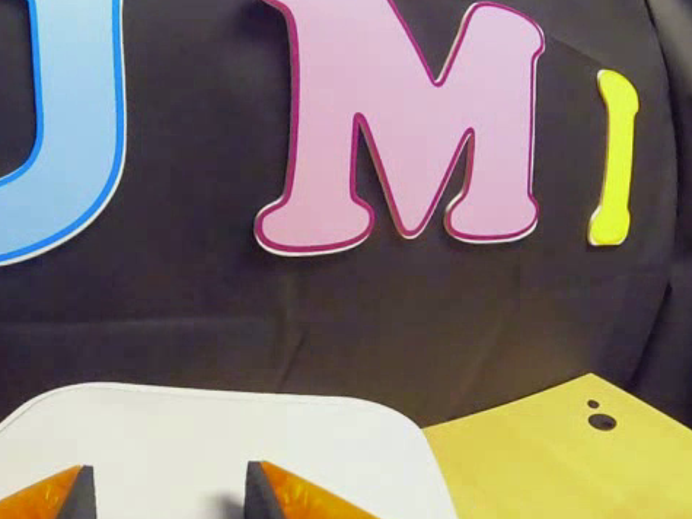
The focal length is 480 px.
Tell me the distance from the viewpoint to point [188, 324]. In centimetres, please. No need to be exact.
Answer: 40 centimetres.
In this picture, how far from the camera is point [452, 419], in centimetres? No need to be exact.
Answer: It's roughly 66 centimetres from the lens.
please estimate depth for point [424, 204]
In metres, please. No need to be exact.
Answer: I'd estimate 0.47 metres.
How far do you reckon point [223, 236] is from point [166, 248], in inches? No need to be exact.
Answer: 2 inches or so.
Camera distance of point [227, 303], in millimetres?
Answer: It's about 407 millimetres away.
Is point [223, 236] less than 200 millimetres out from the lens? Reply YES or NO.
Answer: NO
